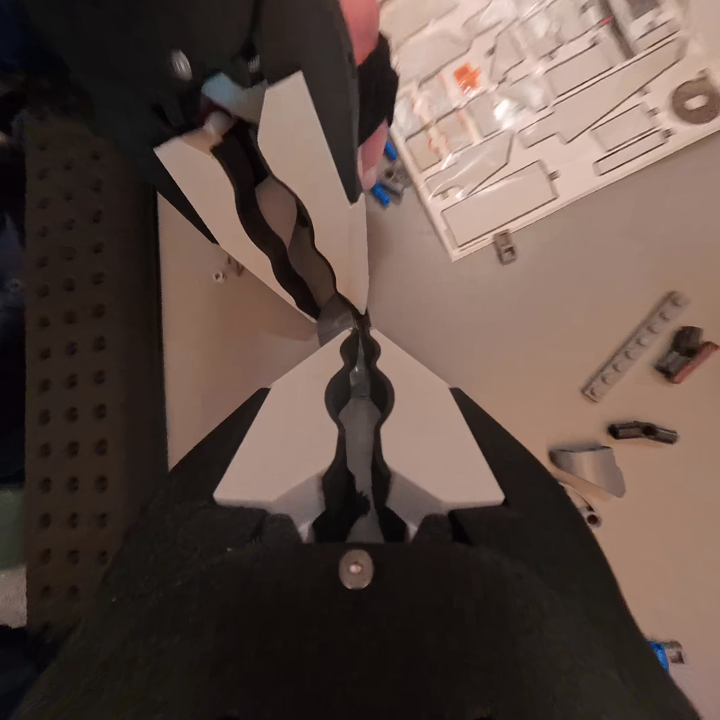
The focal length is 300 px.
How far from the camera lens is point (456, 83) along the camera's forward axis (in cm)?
17.5

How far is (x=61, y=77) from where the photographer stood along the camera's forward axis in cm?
21.9

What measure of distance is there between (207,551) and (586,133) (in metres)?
0.24

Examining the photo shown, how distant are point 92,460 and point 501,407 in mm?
245

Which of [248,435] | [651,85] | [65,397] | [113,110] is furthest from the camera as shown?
[65,397]

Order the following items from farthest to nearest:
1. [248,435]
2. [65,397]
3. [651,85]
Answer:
[65,397], [651,85], [248,435]

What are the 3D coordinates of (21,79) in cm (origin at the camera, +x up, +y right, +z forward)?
(21.6, -26.1, 23.3)

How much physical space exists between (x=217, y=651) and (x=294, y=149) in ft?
0.43

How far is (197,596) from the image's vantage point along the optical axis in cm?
4.6

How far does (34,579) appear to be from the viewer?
0.19 metres

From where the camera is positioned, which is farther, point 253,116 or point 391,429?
point 253,116

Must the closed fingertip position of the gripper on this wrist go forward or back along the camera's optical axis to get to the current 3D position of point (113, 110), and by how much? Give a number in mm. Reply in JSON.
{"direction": "back", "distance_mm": 44}

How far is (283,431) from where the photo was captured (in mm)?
79

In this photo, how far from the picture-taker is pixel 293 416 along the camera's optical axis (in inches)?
3.31

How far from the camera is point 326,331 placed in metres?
0.18

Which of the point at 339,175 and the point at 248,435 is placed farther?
the point at 339,175

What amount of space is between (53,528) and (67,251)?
0.18 m

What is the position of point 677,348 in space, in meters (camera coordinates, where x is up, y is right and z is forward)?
(0.006, 0.148, 0.141)

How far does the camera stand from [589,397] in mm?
151

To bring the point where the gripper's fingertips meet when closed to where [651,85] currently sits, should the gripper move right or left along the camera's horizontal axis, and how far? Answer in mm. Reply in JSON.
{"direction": "right", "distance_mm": 148}

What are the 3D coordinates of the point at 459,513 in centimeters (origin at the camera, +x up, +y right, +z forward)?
(-3.1, 2.0, 6.2)

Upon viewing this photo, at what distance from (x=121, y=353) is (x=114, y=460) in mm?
66

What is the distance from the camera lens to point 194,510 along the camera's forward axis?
6.1cm

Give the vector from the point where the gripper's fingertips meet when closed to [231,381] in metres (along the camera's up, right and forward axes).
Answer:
(-0.029, -0.084, 0.043)

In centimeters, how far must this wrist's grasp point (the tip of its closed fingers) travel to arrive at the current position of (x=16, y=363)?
27.8

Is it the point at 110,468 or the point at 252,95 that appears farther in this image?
the point at 110,468
